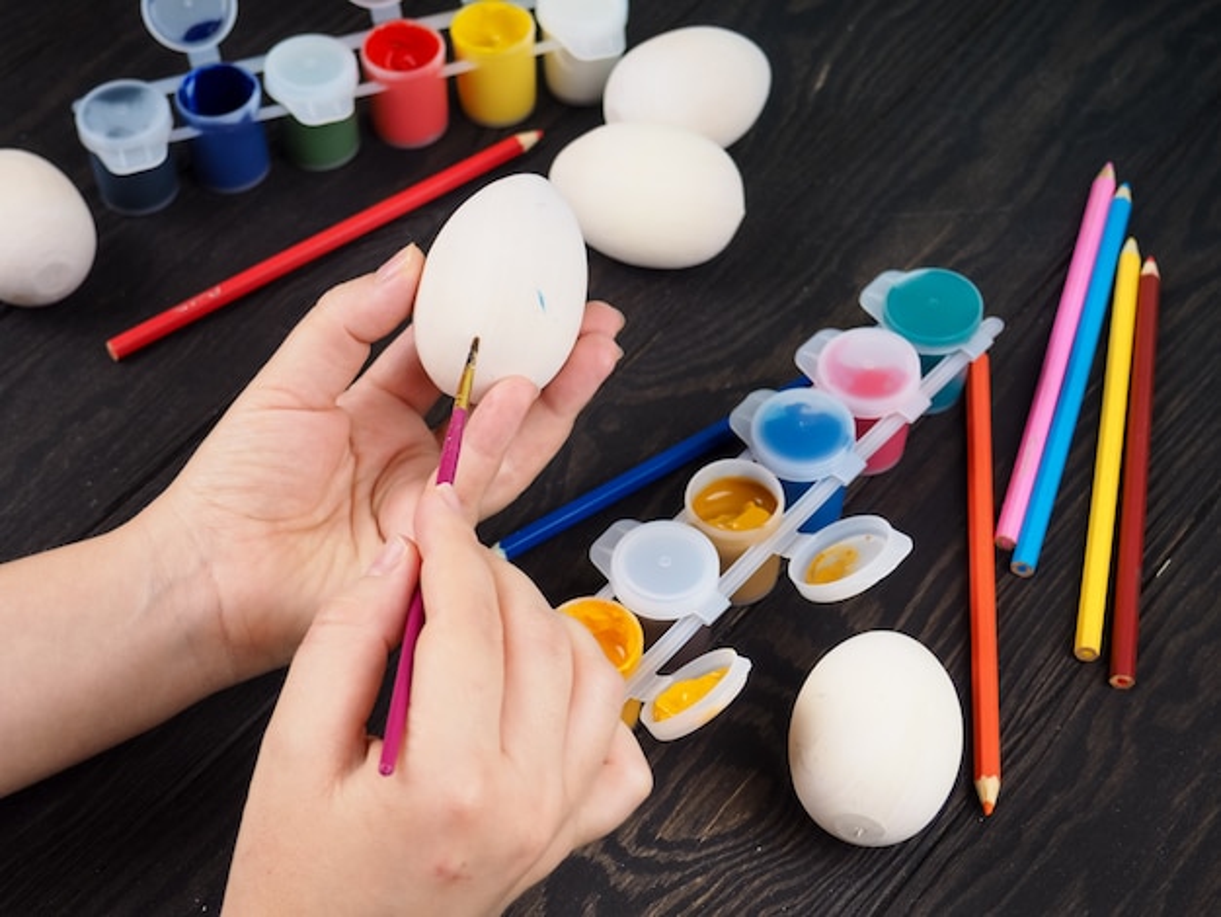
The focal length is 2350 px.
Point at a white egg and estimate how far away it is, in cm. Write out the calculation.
Pixel: (504, 287)
Edge pixels: (453, 393), (545, 178)
Span in the image = √((545 - 453)² + (393 - 178)²) = 234 px
Real span ≈ 7.1 cm
Distance = focal length × real span / span in the image = 2350 × 7.1 / 234 = 71.3 cm
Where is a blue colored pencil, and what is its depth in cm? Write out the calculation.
Pixel: (1071, 387)
Edge pixels: (1021, 574), (1126, 184)
Span in the image = √((1126 - 1021)² + (574 - 184)²) = 404 px
Real span ≈ 14.3 cm
Distance = focal length × real span / span in the image = 2350 × 14.3 / 404 = 83.2 cm
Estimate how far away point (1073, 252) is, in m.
0.883
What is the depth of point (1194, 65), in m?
0.957
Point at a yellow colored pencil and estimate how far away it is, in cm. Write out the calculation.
Pixel: (1108, 457)
Edge pixels: (1085, 660), (1132, 239)
Span in the image = √((1132 - 1085)² + (660 - 239)²) = 424 px
Real span ≈ 14.7 cm
Distance = focal length × real span / span in the image = 2350 × 14.7 / 424 = 81.5 cm
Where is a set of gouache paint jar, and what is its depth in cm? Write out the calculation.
Pixel: (781, 496)
Edge pixels: (629, 699), (968, 281)
Span in the image = √((968 - 629)² + (699 - 281)²) = 538 px
Real span ≈ 18.0 cm
Distance = focal length × real span / span in the image = 2350 × 18.0 / 538 = 78.6 cm
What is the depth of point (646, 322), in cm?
86.5
